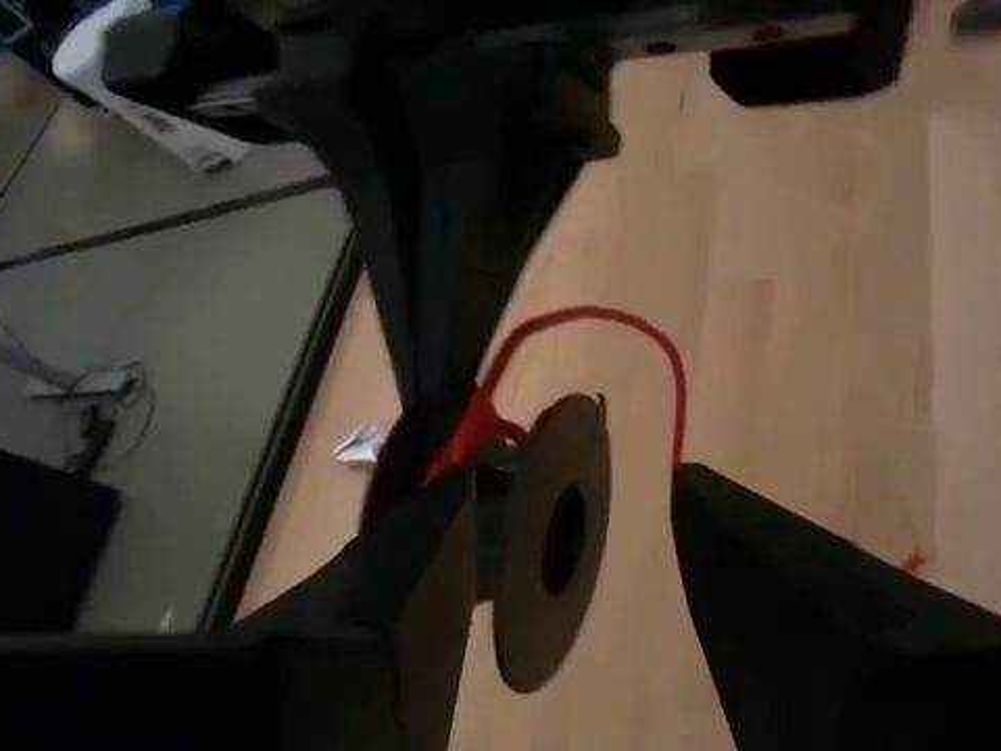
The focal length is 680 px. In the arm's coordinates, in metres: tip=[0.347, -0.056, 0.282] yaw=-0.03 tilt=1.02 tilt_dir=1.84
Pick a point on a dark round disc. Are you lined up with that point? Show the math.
Dark round disc: at (564, 472)
Going straight down, the gripper lands at: (798, 721)
Offset right in the image ≈ -0.016 m
Offset up in the image ≈ 0.025 m
Image right, in the arm's axes = (cos(yaw), sin(yaw)) = (cos(-0.03), sin(-0.03)) = (1.000, -0.030)
Image up, in the arm's axes = (-sin(yaw), cos(yaw)) = (0.030, 1.000)
Move = offset right × image right + offset up × image up = -0.016 × (1.000, -0.030) + 0.025 × (0.030, 1.000) = (-0.015, 0.025) m
Goal = tip + move = (0.347, -0.056) + (-0.015, 0.025) = (0.332, -0.031) m
Length of the move = √((-0.015)² + 0.025²) = 0.029 m
Lined up (within 0.02 m)? 0.029 ≥ 0.02, so no
